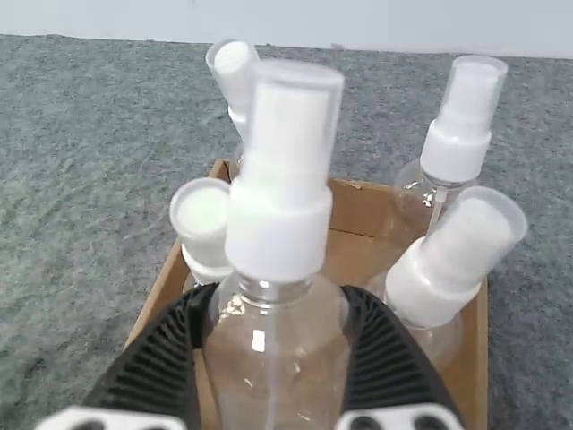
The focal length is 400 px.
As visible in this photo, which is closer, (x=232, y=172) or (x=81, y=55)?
(x=232, y=172)

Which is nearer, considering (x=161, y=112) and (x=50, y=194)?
(x=50, y=194)

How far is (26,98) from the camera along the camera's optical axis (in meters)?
0.387

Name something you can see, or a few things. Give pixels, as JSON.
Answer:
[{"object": "clear bottle", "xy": [273, 332]}]

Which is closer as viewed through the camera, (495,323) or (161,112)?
(495,323)

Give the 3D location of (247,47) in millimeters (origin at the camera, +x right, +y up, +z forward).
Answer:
(-17, 62, 148)

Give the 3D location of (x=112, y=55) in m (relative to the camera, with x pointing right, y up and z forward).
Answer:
(-0.194, 0.170, 0.431)

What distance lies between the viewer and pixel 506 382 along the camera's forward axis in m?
0.219

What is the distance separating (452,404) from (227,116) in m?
0.325

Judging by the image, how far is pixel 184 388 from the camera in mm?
85

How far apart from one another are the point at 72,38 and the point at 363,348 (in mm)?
504

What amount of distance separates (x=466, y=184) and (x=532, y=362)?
5.06 inches

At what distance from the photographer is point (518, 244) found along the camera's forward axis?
276 mm

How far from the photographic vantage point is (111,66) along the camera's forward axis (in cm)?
41.8

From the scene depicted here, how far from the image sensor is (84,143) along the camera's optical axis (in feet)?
1.133

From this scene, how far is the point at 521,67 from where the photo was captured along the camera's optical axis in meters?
0.415

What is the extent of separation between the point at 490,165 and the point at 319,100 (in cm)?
29.7

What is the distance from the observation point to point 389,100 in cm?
38.0
